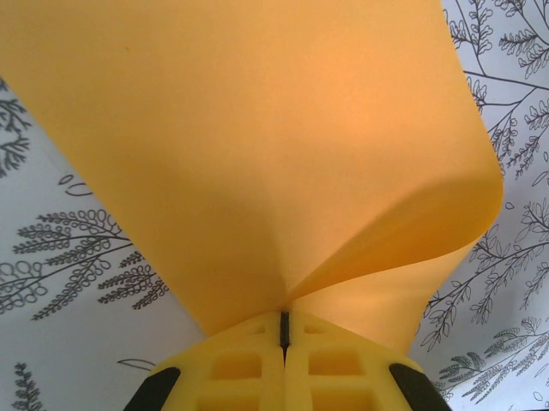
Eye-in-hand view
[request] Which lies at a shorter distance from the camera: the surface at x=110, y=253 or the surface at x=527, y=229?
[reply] the surface at x=110, y=253
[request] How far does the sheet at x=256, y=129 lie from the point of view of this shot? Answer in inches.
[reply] about 3.1 inches
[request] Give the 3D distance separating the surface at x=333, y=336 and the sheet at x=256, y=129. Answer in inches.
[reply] about 2.0 inches
